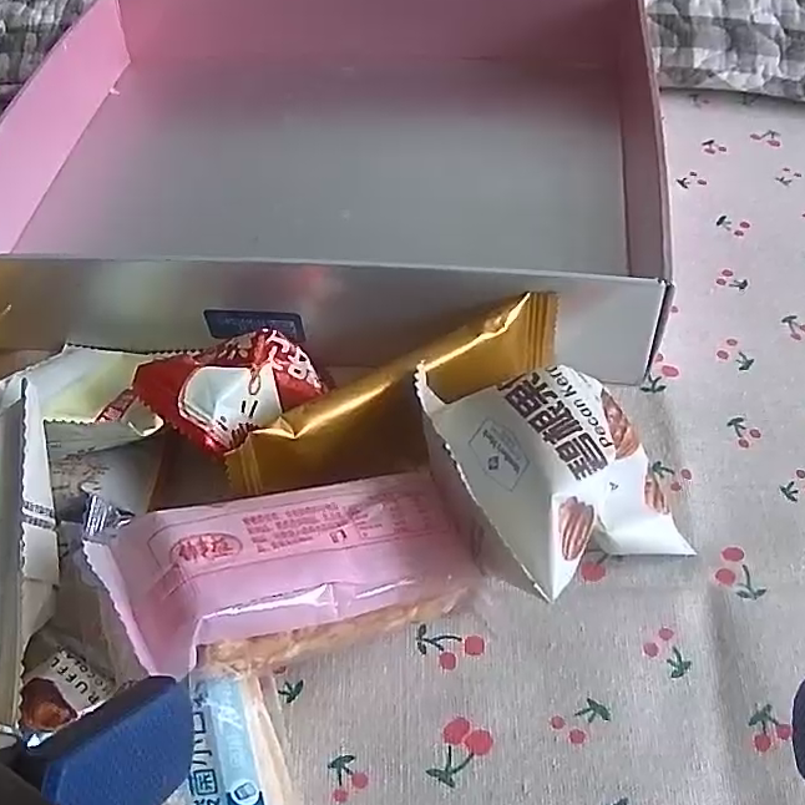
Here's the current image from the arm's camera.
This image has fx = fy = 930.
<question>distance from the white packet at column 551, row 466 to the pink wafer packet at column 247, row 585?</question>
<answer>7.3cm</answer>
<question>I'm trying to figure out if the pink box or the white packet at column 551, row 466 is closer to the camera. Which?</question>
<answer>the white packet</answer>
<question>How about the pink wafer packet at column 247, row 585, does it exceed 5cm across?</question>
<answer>no</answer>
